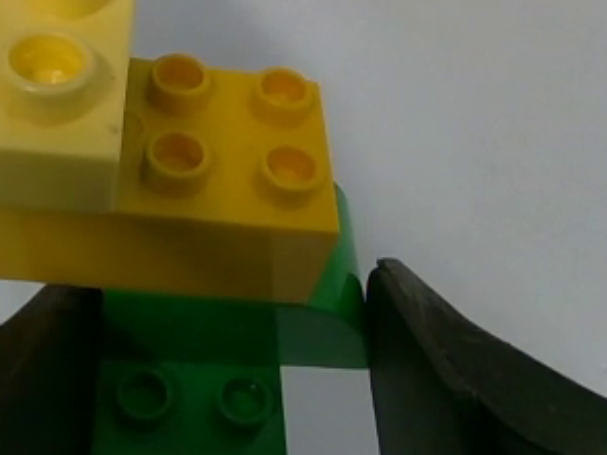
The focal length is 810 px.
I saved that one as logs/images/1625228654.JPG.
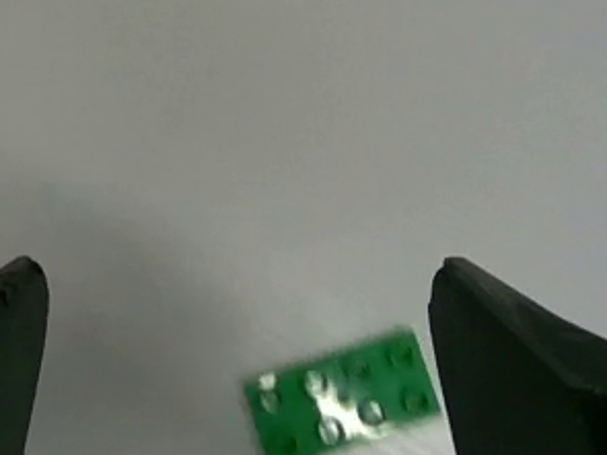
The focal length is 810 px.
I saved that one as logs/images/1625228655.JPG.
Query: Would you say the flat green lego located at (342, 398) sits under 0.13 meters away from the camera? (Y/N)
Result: N.
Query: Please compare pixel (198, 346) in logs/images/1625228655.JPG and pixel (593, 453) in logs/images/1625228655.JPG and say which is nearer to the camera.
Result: Pixel (593, 453) in logs/images/1625228655.JPG.
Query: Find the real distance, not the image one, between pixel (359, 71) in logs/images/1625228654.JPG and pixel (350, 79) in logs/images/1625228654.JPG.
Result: 0.005 meters.
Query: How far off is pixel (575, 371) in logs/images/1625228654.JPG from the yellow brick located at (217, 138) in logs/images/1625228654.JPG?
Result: 0.224 meters.
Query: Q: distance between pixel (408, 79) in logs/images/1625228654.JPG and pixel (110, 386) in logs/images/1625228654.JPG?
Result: 0.250 meters.
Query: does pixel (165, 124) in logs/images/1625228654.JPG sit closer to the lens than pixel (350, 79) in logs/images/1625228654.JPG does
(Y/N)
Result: Y.
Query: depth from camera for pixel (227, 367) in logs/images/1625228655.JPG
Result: 0.292 meters.
